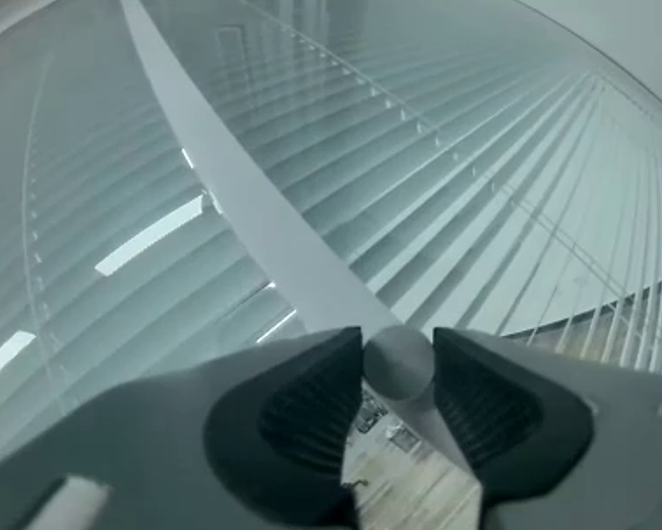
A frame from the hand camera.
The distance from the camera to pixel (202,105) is 15.6 cm.
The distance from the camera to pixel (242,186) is 13.3 cm.
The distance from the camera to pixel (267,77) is 22.2 cm.
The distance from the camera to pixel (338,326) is 12.6 cm.
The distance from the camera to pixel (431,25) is 27.3 cm.
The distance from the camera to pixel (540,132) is 19.9 cm.
